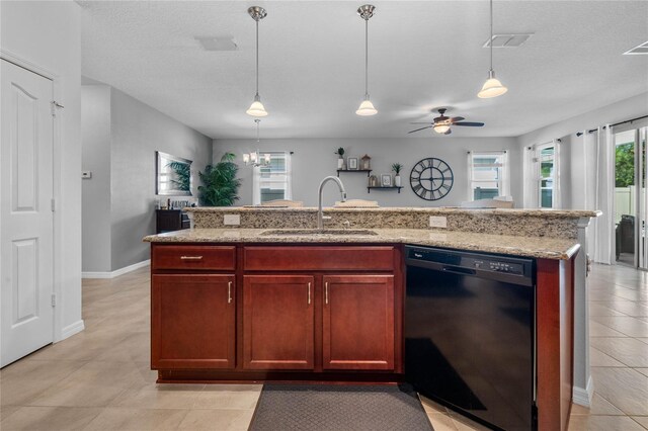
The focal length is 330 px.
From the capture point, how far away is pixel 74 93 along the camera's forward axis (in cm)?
274

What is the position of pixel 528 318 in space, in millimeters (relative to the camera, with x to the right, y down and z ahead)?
(859, 433, 1371)

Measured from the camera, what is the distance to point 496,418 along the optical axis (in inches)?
58.2

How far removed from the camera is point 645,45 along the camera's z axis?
3.45m

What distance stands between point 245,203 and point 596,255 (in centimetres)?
743

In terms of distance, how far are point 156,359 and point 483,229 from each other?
215cm

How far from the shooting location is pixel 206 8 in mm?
2789

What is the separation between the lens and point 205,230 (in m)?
2.32

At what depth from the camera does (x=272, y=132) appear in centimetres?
756

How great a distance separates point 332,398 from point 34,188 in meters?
2.53

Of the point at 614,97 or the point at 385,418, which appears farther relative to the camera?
the point at 614,97

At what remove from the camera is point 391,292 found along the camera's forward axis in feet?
6.00

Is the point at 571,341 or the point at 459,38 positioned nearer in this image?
the point at 571,341

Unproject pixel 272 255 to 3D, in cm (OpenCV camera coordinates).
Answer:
(-29, 23, 186)

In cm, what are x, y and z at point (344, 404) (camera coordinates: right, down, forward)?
(11, 102, 176)

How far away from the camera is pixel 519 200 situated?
27.2ft

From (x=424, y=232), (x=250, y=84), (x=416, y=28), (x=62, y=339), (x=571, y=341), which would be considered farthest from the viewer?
(x=250, y=84)

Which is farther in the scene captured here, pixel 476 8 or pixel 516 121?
pixel 516 121

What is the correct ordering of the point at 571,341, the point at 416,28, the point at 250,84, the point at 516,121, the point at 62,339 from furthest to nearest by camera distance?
the point at 516,121 → the point at 250,84 → the point at 416,28 → the point at 62,339 → the point at 571,341

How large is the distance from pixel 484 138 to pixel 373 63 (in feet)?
18.5

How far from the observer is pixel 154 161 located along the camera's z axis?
567 cm

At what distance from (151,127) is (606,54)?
6453 millimetres

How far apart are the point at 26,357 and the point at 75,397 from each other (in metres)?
0.81
